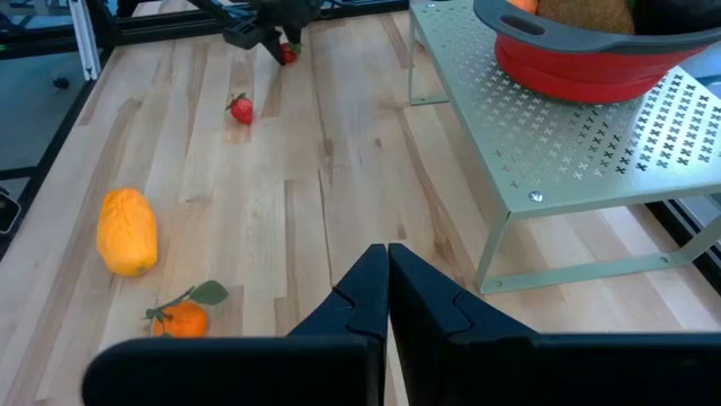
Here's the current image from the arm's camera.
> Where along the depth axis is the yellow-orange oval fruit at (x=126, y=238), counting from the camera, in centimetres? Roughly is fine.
37 centimetres.
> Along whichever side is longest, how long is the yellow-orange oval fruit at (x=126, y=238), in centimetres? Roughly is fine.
close to 9 centimetres
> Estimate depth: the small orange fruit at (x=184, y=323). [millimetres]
About 322 millimetres.
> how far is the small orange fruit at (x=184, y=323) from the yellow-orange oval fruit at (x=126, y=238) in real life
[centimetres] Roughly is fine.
11 centimetres or so.
